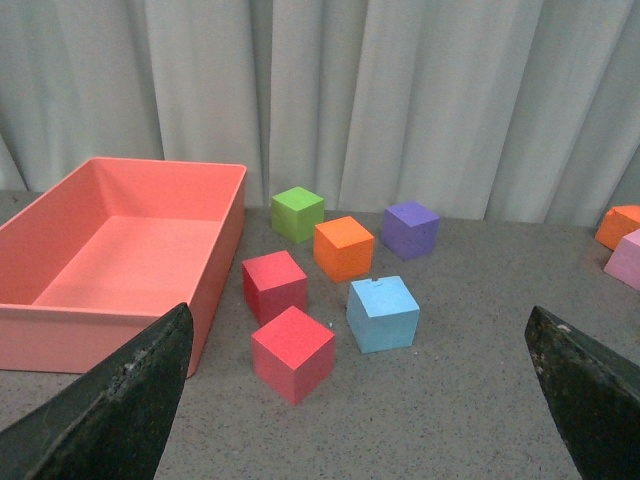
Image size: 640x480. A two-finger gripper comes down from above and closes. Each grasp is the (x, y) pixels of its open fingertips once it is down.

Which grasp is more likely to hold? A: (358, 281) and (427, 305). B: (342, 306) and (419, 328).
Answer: B

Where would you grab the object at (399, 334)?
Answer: [[344, 302], [418, 331]]

